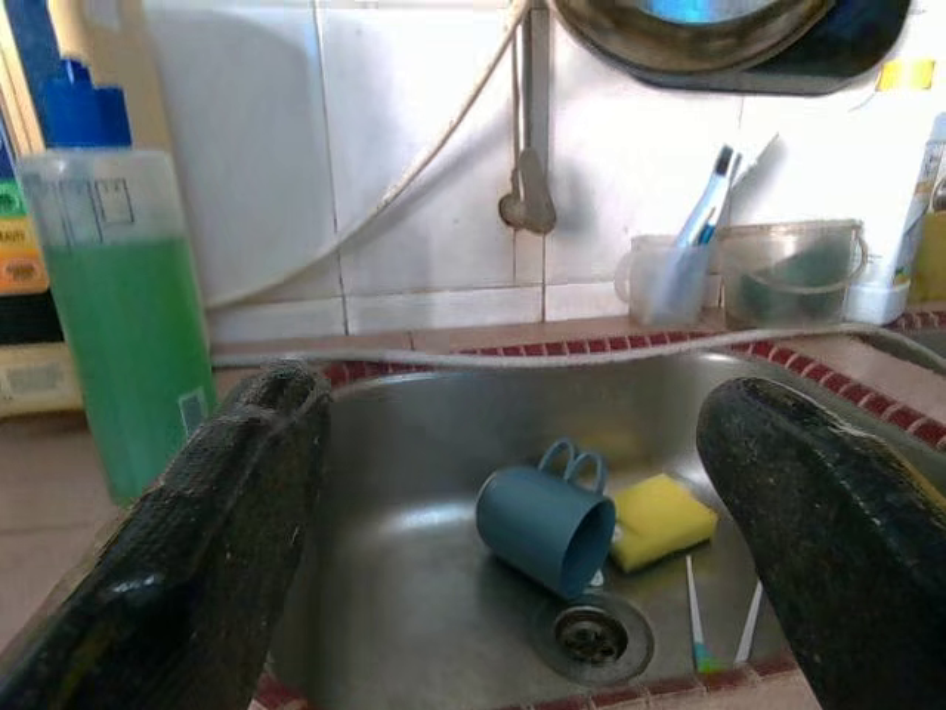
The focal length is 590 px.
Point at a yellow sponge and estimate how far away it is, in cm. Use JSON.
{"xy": [662, 518], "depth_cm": 50.1}
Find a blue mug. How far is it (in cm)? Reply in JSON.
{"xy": [547, 521], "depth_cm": 44.0}
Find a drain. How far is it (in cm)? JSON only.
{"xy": [597, 633], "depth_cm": 42.7}
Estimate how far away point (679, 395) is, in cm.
53.2
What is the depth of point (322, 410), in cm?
9.7
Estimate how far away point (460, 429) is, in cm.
51.3
